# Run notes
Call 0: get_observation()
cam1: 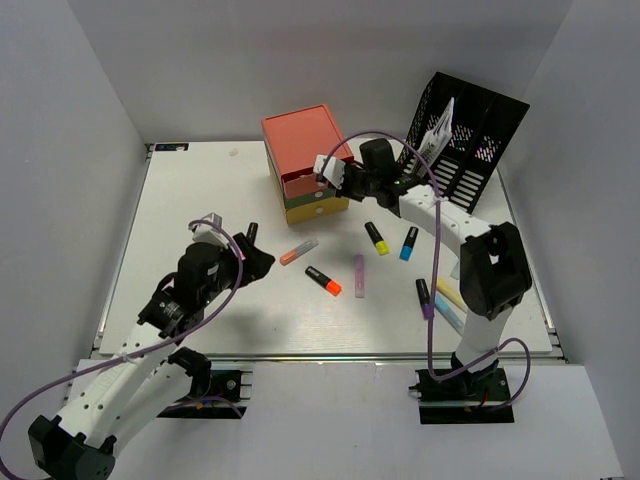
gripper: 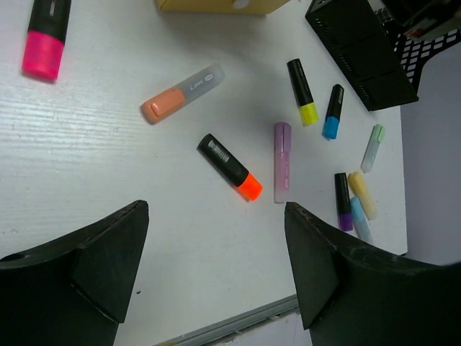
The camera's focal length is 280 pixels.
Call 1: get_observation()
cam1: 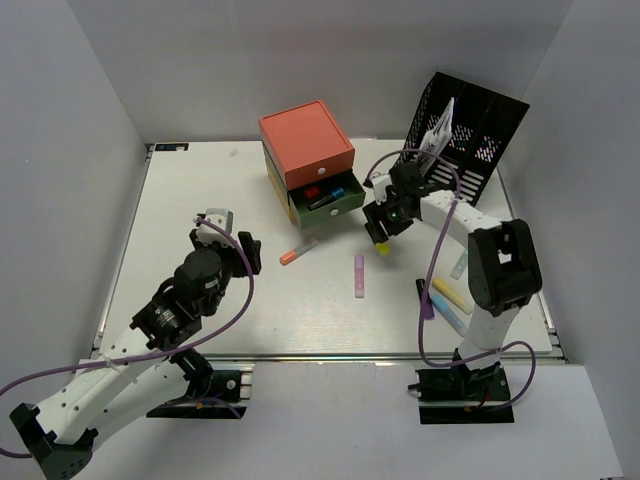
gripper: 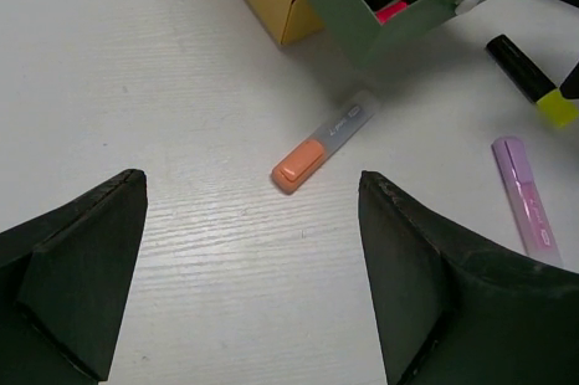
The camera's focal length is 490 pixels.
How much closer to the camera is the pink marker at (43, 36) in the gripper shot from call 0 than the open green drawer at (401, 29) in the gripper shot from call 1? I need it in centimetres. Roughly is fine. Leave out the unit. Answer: 10
